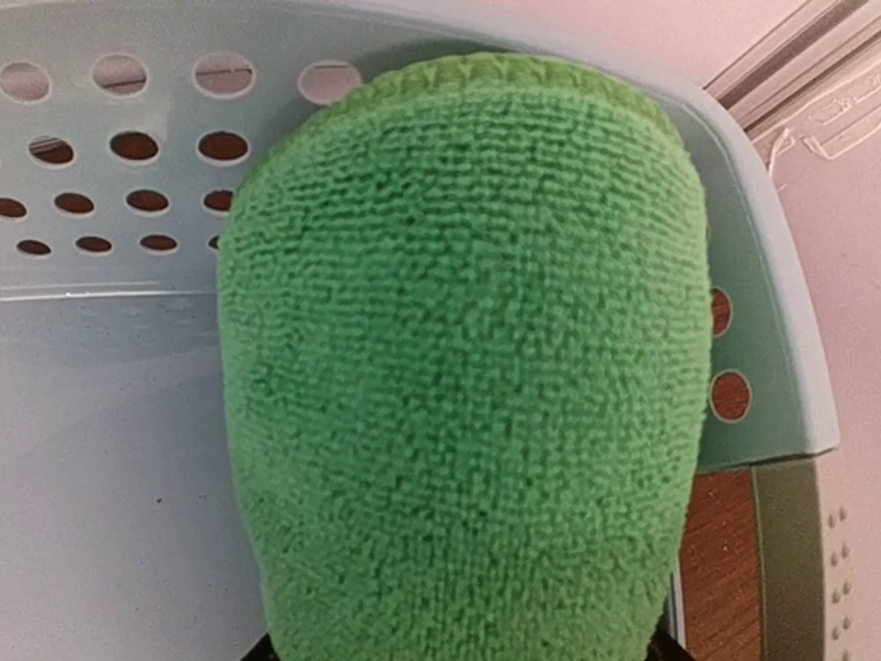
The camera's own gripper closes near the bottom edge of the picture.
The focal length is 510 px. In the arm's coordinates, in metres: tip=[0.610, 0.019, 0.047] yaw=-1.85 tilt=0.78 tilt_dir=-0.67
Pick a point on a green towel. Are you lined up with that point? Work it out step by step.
Green towel: at (465, 301)
Where the gripper would land if lowered straight down: (465, 633)
Offset right in the picture ≈ -0.020 m
Offset up in the picture ≈ 0.046 m
Picture right, in the arm's axes = (cos(yaw), sin(yaw)) = (cos(-1.85), sin(-1.85)) = (-0.276, -0.961)
Picture up, in the arm's axes = (-sin(yaw), cos(yaw)) = (0.961, -0.276)
Move = offset right * picture right + offset up * picture up = -0.020 * (-0.276, -0.961) + 0.046 * (0.961, -0.276) = (0.050, 0.007) m
New position = tip + move = (0.610, 0.019) + (0.050, 0.007) = (0.660, 0.026) m
Distance to move = sqrt(0.050^2 + 0.007^2) = 0.050 m
Lined up (within 0.02 m)? 0.050 >= 0.02, so no
